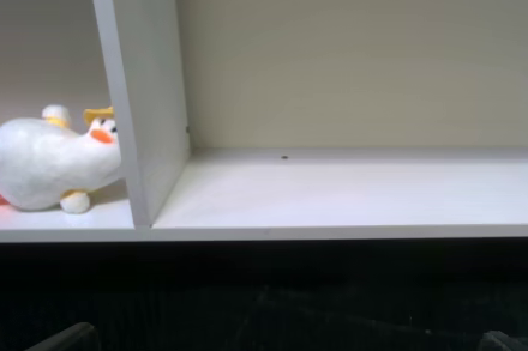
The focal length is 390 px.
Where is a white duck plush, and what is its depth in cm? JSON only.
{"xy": [52, 163], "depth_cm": 30.9}
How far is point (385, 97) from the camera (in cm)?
45.4
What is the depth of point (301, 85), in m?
0.447
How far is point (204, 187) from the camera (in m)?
0.390
